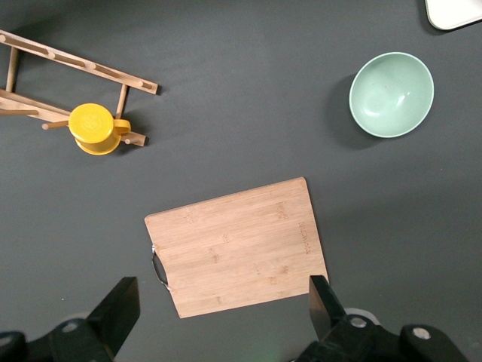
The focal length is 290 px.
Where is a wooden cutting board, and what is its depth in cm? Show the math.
Pixel: (245, 248)
Edges: (164, 269), (317, 231)
Apparent span = sqrt((317 - 164)^2 + (269 - 231)^2) = 158 px
Real span ≈ 32.5 cm
Distance from the camera = focal length * real span / apparent span = 290 * 32.5 / 158 = 59.7 cm
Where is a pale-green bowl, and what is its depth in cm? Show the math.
Pixel: (392, 88)
Edges: (355, 76), (427, 112)
Apparent span = sqrt((427 - 355)^2 + (112 - 76)^2) = 80 px
Real span ≈ 13.1 cm
Distance from the camera = focal length * real span / apparent span = 290 * 13.1 / 80 = 47.5 cm
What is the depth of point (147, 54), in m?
0.536
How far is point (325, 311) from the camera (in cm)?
11.8
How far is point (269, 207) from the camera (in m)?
0.566
